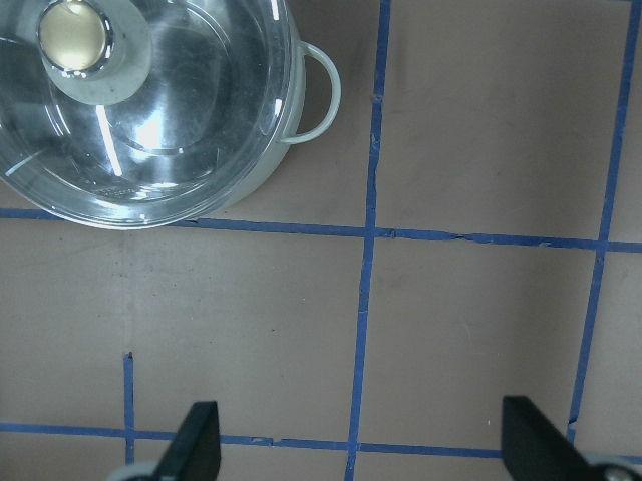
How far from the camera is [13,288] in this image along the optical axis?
1.580 ft

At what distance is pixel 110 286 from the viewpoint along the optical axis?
480mm

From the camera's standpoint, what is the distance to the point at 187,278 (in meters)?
0.48

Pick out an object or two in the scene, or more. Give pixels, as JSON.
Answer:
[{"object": "lid", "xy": [140, 100]}]

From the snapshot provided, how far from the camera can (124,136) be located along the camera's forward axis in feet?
1.17

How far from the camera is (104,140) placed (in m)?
0.36

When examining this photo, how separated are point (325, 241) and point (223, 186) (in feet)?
0.53

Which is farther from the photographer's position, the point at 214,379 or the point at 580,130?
the point at 214,379

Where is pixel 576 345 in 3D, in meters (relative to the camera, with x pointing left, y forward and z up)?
(-0.263, 0.487, -0.114)

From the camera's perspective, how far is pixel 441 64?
1.448 ft

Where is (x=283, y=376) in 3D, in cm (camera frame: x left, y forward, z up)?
(4.7, 49.5, -14.9)

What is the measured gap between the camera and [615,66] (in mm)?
440

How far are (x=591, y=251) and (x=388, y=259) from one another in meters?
0.21

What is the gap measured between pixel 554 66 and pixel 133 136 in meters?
0.39

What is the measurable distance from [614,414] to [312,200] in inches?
15.78

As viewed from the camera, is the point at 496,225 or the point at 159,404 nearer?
the point at 496,225

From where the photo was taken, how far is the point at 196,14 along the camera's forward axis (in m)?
0.36
